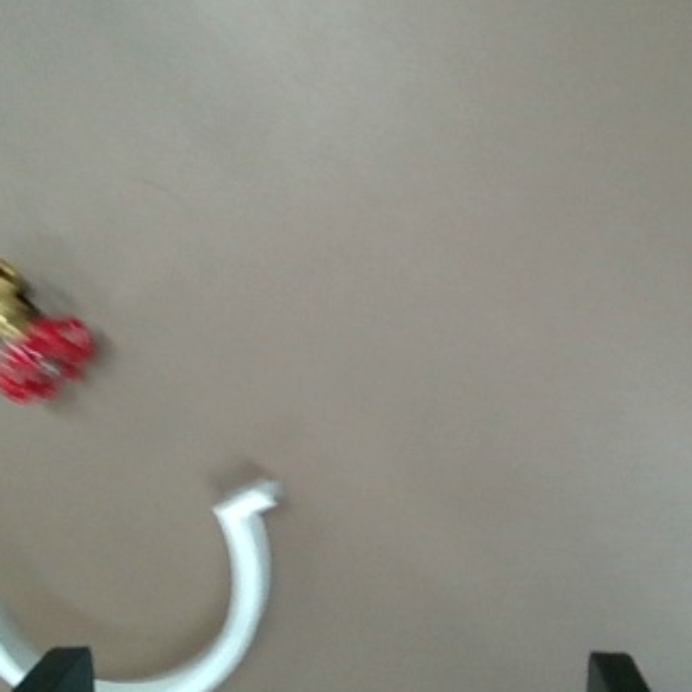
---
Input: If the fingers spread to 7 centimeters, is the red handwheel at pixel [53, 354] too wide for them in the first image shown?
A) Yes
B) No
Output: B)
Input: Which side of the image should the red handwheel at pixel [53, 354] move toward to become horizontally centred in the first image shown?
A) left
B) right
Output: B)
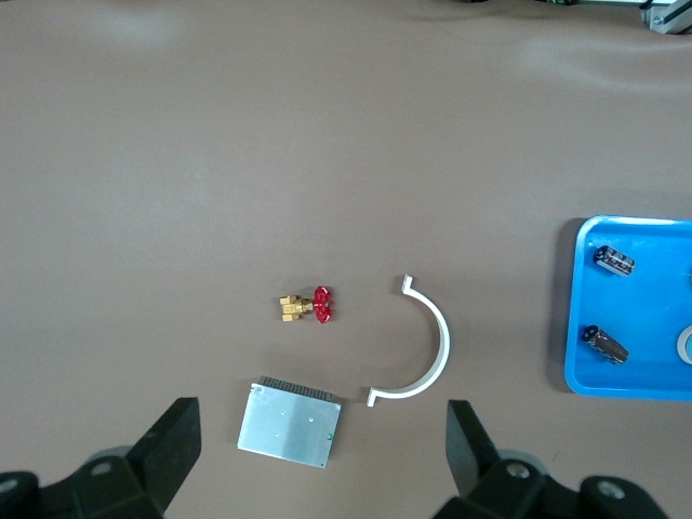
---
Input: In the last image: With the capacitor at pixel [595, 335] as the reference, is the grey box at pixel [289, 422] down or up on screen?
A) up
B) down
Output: B)
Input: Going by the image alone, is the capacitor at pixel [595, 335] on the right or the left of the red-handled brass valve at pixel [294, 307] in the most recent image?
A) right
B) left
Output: A)
